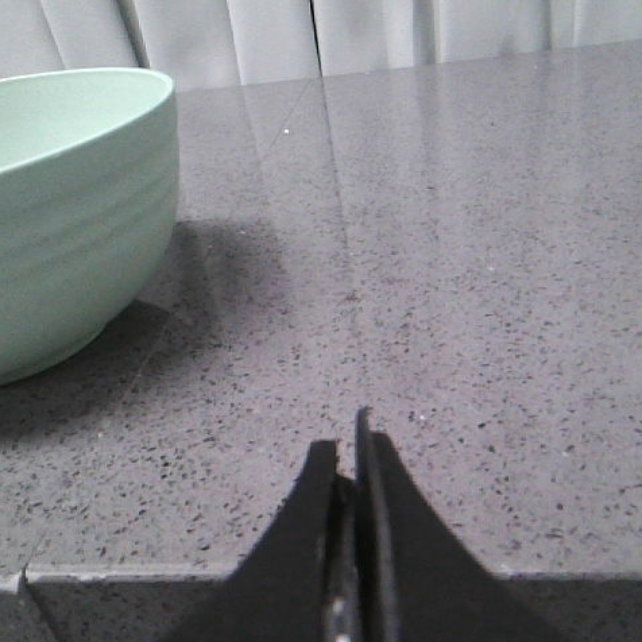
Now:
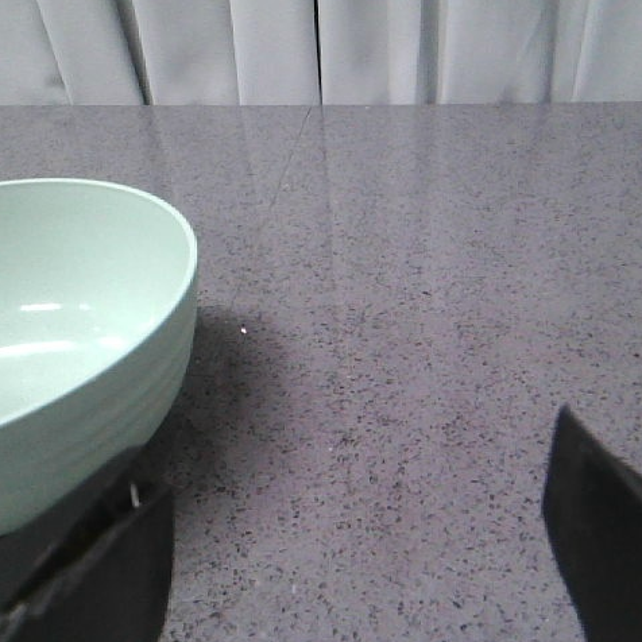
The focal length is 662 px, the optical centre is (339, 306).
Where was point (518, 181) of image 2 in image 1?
[522, 103]
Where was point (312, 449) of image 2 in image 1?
[313, 309]
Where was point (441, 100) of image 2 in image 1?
[441, 59]
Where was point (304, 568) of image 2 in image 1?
[305, 395]
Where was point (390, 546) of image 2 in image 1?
[398, 371]
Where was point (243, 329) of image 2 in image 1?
[242, 231]
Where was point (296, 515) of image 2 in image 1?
[296, 357]
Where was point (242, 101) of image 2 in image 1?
[242, 81]
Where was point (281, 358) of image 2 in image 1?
[281, 247]
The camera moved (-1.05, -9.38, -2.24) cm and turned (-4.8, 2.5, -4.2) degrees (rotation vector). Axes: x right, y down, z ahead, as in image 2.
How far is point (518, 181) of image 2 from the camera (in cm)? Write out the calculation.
In image 1: (522, 103)
Lens distortion: small
With the camera's turn undone = (522, 103) rotated by (4.8, -2.5, 4.2) degrees = (513, 57)
Shift in y = 57 - 181 = -124 px
Pixels from centre = 57 - 306 = -249 px
Depth = (focal length × move down - pixels from centre × move ahead) / shift = (662 × (-9.38) - (-249) × (-2.24)) / (-124) = (-6209.56 - 557.76) / (-124) = -6767.32 / (-124) = 54.6 cm
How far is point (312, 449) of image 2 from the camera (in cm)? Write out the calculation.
In image 1: (313, 309)
Lens distortion: small
With the camera's turn undone = (313, 309) rotated by (4.8, -2.5, 4.2) degrees = (286, 250)
Shift in y = 250 - 449 = -199 px
Pixels from centre = 250 - 306 = -56 px
Depth = (focal length × move down - pixels from centre × move ahead) / shift = (662 × (-9.38) - (-56) × (-2.24)) / (-199) = (-6209.56 - 125.44) / (-199) = -6335 / (-199) = 31.8 cm
